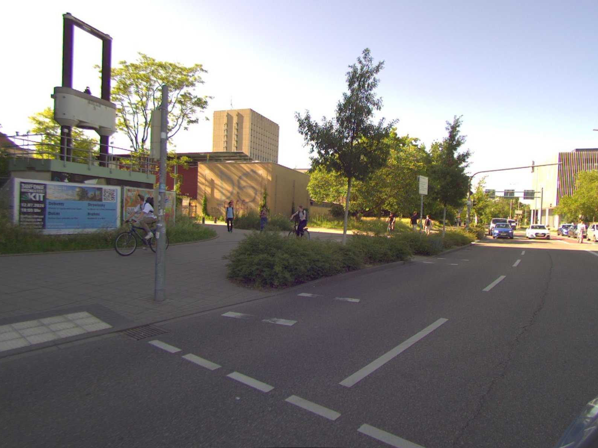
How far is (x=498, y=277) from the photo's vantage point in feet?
32.5

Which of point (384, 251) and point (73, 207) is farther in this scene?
point (73, 207)

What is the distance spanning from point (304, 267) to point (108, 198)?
32.1 ft

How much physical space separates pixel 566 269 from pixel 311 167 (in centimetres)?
881

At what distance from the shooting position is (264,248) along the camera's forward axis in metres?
8.47

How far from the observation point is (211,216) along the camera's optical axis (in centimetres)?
3708

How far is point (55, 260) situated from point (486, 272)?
37.8ft

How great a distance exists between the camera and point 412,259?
13.8 m

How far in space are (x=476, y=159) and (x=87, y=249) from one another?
19.4 m

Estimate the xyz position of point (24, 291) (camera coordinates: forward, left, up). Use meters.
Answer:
(6.22, 4.56, -1.08)

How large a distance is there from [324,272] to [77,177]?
10850mm

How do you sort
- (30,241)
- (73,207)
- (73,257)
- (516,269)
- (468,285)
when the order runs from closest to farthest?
(468,285) < (73,257) < (30,241) < (516,269) < (73,207)

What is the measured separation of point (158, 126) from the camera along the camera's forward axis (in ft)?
20.9

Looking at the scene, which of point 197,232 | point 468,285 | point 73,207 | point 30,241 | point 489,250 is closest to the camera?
point 468,285

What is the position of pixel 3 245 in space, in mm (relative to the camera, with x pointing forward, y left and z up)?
(9632, 7611, -541)

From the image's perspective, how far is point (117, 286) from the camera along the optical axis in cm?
688

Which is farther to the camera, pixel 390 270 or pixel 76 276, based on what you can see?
pixel 390 270

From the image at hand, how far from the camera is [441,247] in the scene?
15946mm

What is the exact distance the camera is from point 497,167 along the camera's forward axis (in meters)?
27.9

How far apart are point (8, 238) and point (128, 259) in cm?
351

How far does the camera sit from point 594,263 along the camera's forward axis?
13868 mm

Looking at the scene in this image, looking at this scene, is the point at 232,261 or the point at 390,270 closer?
the point at 232,261

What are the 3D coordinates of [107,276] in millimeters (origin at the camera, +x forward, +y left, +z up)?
(7666, 3933, -1033)
